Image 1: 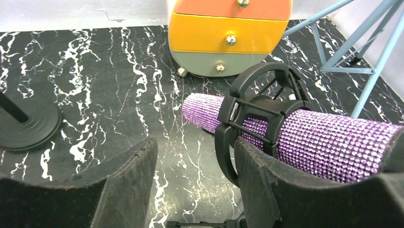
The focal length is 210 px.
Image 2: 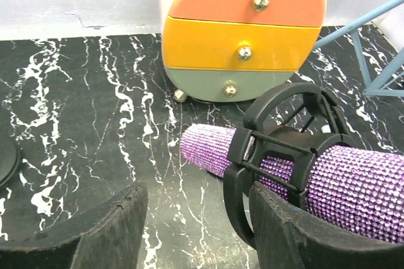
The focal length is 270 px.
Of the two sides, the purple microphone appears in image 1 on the right.
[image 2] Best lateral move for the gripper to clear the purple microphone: left.
